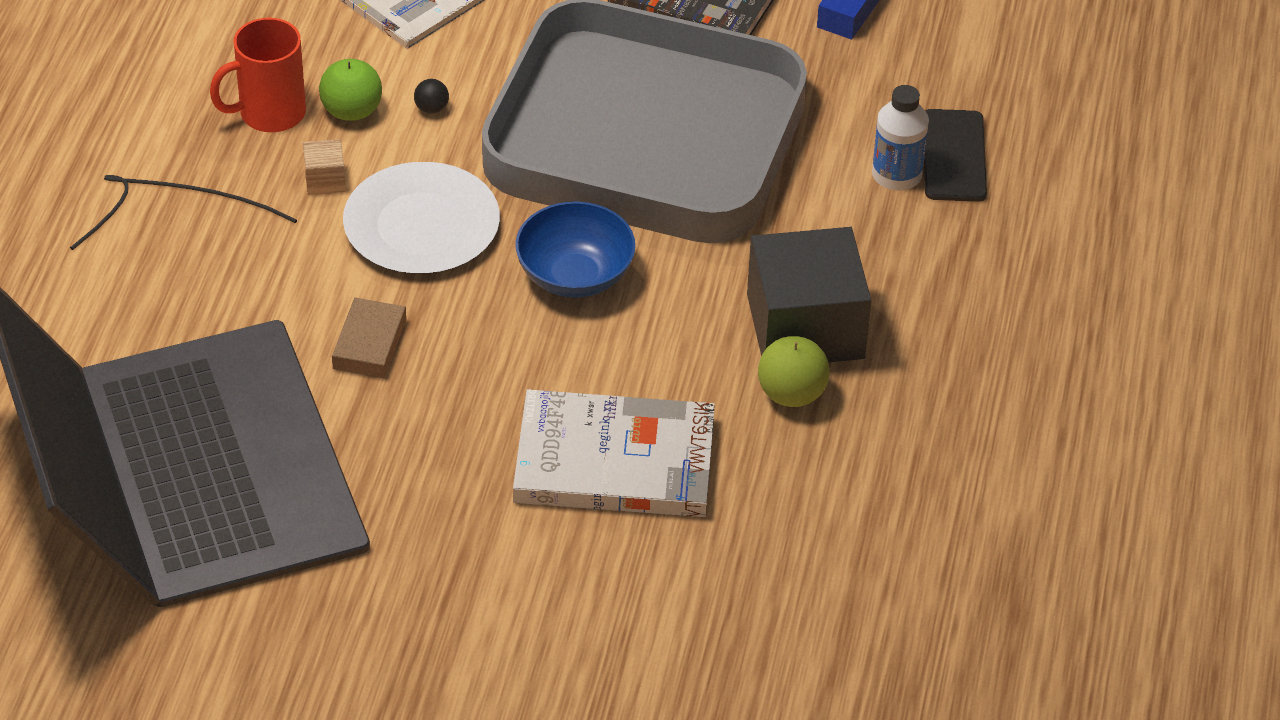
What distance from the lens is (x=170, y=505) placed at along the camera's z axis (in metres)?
3.210

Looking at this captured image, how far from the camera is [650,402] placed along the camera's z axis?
3304mm

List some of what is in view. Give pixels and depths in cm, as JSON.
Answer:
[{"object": "phone", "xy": [955, 156], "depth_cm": 357.8}, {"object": "laptop", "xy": [183, 458], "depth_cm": 325.2}]

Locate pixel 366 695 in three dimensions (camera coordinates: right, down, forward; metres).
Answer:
(-0.263, 0.323, 3.075)

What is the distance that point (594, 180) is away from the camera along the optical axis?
3.548 metres

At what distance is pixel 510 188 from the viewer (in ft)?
11.566

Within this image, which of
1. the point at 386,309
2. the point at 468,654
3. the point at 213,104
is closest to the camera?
the point at 468,654

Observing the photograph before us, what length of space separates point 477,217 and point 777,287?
374 millimetres

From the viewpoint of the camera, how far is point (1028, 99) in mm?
3655

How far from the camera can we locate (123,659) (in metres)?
3.097

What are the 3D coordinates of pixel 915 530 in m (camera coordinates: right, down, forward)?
(0.278, 0.172, 3.226)

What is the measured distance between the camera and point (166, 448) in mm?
3260

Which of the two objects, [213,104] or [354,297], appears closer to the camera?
[354,297]

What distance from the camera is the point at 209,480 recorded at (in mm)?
3233

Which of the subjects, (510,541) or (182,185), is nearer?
(510,541)

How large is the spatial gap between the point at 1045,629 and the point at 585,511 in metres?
0.476

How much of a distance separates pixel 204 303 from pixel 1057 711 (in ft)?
3.322

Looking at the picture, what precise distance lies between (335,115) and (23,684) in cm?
81.7
